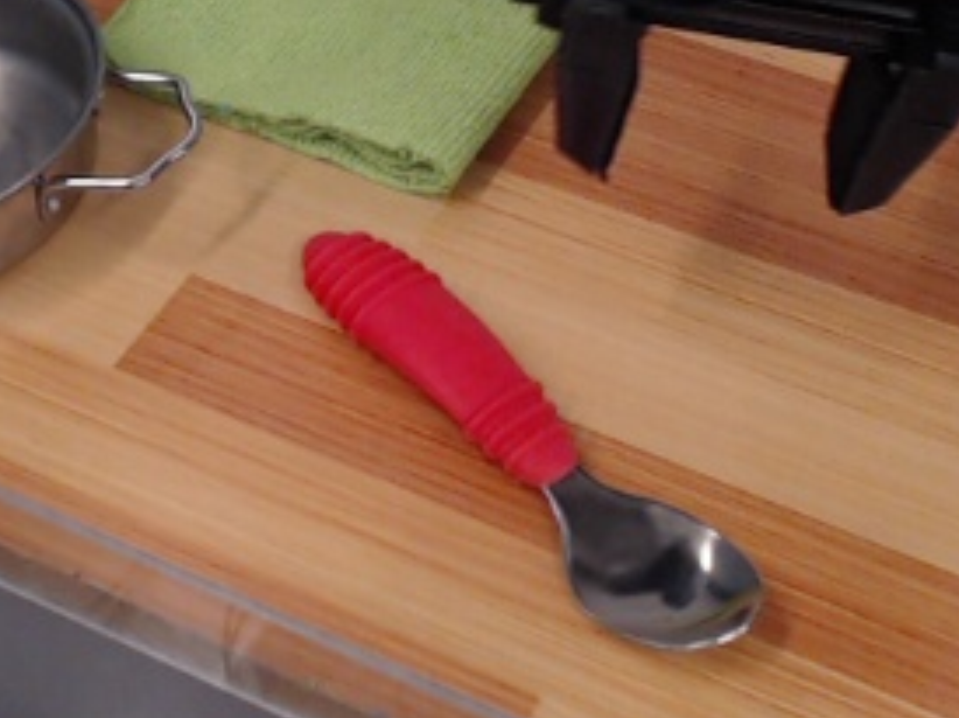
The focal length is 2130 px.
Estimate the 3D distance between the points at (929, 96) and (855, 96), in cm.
3.7
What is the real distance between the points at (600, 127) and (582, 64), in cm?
2.0
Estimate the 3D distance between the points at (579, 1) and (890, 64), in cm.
6.7
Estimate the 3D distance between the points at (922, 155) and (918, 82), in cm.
2.2
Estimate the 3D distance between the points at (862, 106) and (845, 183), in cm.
1.6
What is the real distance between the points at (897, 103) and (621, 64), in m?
0.053
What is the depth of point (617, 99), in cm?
40.9
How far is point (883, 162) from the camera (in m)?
0.418
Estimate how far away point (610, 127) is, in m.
0.417
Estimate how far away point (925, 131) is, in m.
0.409
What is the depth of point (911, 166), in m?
0.418
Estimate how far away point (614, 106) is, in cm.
41.1
